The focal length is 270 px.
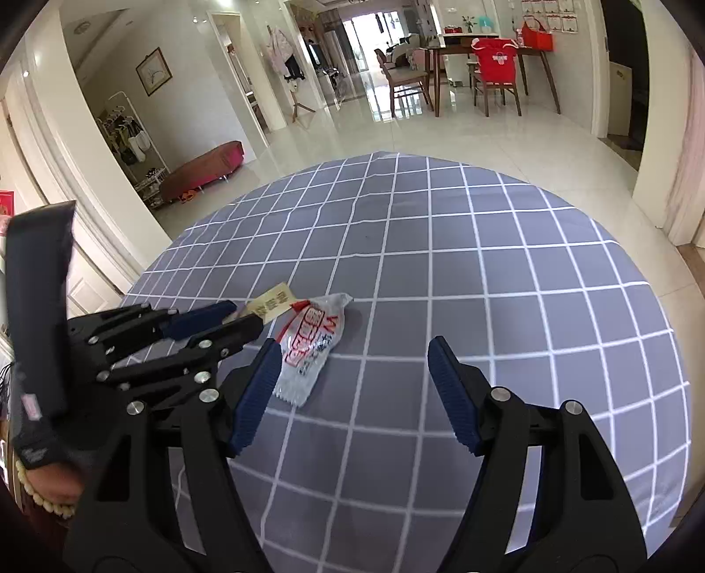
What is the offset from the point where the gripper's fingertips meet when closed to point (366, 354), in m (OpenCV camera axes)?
(0.005, 0.006, 0.005)

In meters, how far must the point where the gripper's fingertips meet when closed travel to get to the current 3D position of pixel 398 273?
0.06

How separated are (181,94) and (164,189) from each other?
3.818 feet

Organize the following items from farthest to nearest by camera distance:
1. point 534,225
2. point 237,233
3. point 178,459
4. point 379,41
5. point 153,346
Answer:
1. point 379,41
2. point 237,233
3. point 153,346
4. point 534,225
5. point 178,459

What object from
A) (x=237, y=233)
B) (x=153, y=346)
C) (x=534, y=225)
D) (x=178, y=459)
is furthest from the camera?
(x=237, y=233)

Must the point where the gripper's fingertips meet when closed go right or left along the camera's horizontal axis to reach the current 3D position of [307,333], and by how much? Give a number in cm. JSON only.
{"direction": "left", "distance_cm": 2.7}

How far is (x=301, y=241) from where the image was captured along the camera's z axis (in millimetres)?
212

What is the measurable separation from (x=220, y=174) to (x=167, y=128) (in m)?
1.03

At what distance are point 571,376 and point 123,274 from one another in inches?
71.92

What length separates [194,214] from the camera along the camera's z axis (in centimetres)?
219.8

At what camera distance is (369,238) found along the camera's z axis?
191 millimetres

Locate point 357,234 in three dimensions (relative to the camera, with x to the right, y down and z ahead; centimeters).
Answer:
(0.1, -2.7, 19.7)

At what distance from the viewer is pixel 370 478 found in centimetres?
8.9

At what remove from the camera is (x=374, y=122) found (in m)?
2.43

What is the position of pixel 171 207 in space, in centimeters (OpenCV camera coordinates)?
(-227.2, -78.3, 273.4)

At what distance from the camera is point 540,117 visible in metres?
1.80

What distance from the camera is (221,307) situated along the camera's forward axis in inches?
6.61

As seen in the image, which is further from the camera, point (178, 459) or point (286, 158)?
point (286, 158)

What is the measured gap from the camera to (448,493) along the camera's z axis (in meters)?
0.08

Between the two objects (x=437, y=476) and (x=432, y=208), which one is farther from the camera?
(x=432, y=208)

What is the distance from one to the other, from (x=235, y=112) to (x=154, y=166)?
4.575 ft

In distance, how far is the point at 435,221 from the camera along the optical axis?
0.18 m

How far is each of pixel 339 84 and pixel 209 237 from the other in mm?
4923

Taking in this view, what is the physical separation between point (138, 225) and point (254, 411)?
1754 millimetres

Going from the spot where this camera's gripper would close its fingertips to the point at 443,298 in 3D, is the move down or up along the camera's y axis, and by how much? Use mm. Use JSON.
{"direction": "up", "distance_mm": 22}

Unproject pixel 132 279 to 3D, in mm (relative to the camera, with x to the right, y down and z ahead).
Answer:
(-1342, 52, 1230)

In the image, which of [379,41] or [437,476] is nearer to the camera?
[437,476]
